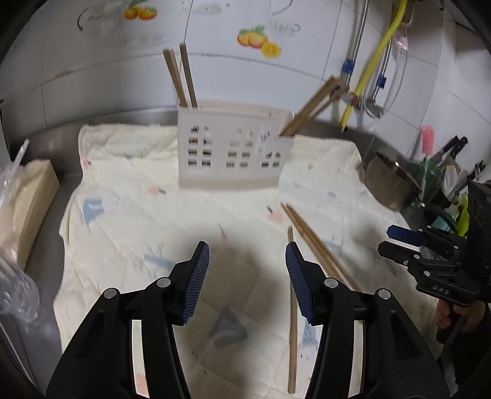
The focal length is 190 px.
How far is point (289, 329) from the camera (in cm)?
17.2
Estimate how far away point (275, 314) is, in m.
0.19
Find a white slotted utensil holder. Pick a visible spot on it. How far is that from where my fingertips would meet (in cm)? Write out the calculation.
Where the fingertips would meet: at (247, 247), depth ≈ 13.1 cm
White slotted utensil holder: at (230, 146), depth ≈ 27.7 cm
Ahead = object depth - fingertip depth = 27.7 - 13.1 = 14.6 cm
Right of the fingertips ≈ -2.4 cm
Down from the fingertips ≈ -11.3 cm
Straight-line distance = √(ahead² + right² + down²) = √(14.6² + (-2.4)² + (-11.3)²) = 18.6 cm
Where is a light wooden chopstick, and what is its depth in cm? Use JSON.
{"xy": [169, 54], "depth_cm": 14.9}
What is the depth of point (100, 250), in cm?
18.9
